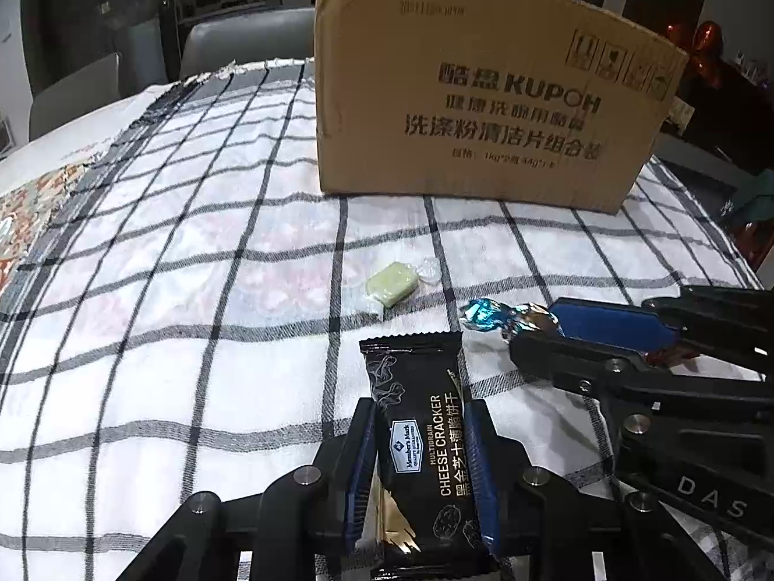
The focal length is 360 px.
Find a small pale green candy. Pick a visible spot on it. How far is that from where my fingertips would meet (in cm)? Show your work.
Where the fingertips would meet: pixel (420, 412), depth: about 13.1 cm
Small pale green candy: pixel (397, 278), depth: about 17.5 cm
Forward = object depth - fingertip depth = 17.5 - 13.1 = 4.4 cm
Right of the fingertips: about -1.1 cm
Down from the fingertips: about -5.4 cm
Straight-line distance = sqrt(forward^2 + right^2 + down^2) = sqrt(4.4^2 + (-1.1)^2 + (-5.4)^2) = 7.1 cm
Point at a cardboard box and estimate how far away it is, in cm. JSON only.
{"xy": [452, 84], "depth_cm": 16.6}
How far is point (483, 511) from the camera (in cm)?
8.0
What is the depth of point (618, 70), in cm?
15.3
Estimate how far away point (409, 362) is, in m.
0.14
